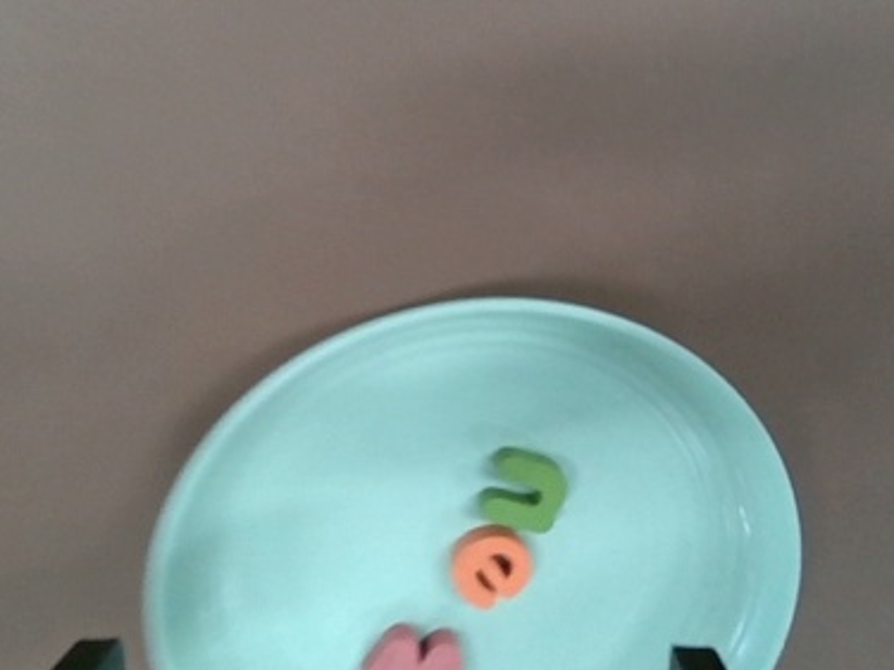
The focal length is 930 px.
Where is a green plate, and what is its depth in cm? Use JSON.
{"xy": [292, 518], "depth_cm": 28.5}
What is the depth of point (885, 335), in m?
0.298
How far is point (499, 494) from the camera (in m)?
0.291
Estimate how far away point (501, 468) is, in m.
0.288
